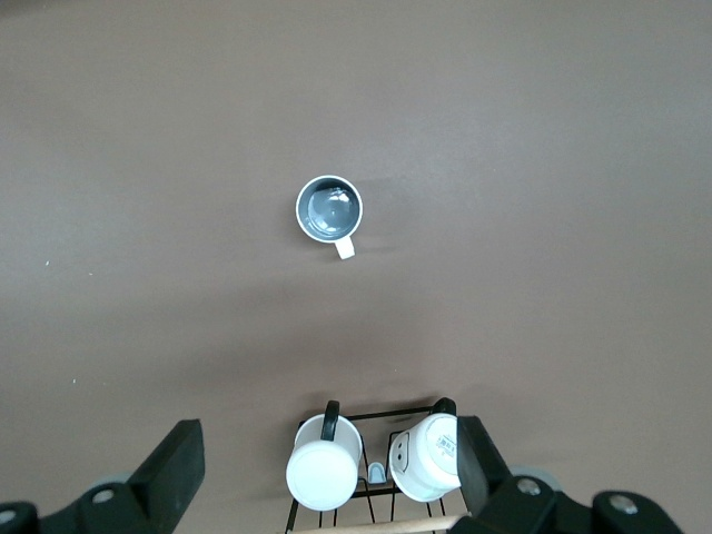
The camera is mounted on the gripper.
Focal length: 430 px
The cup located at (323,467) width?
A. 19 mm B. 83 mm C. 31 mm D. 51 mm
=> B
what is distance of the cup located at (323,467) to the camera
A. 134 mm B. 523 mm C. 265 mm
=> B
